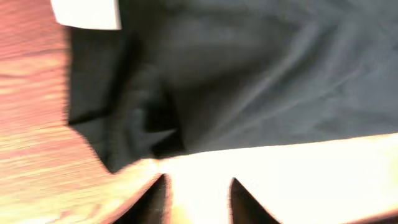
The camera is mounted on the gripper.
closer: the white tag at <87, 12> or the surface at <253, 191>	The white tag at <87, 12>.
closer: the surface at <213, 102> or the surface at <314, 210>	The surface at <213, 102>.
range to the surface at <232, 74>	6.3 in.
viewer distance to the surface at <26, 152>	6.7 in.
the surface at <162, 42> vs the surface at <336, 157> farther	The surface at <336, 157>.
3D distance between the surface at <314, 210> and the surface at <162, 42>	12.8 in.
